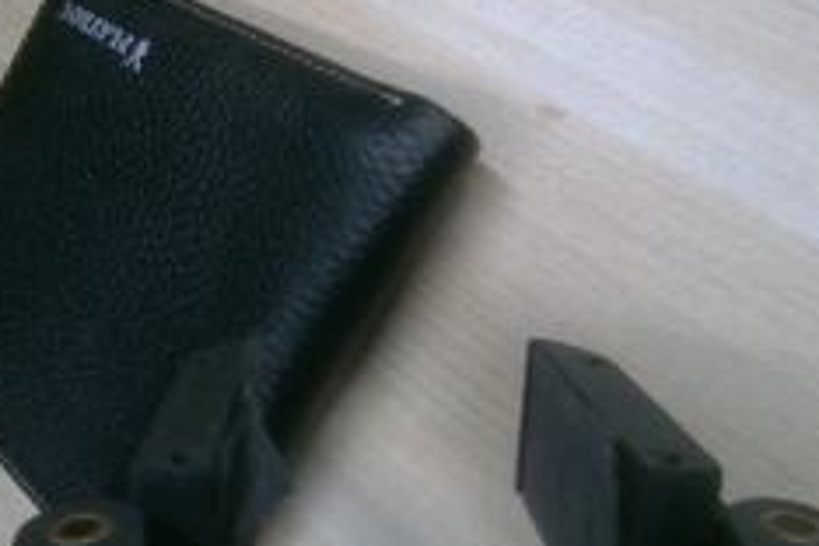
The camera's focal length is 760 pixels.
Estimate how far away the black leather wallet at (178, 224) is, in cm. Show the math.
Actual size: about 10.1 cm
Edge pixels: (32, 495), (278, 39)
Size in pixels = sqrt((278 - 32)^2 + (495 - 39)^2) = 518 px
Depth = focal length * actual size / size in pixels = 760 * 10.1 / 518 = 14.8 cm
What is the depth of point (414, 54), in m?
0.14
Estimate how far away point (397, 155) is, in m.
0.13
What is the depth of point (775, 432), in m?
0.10
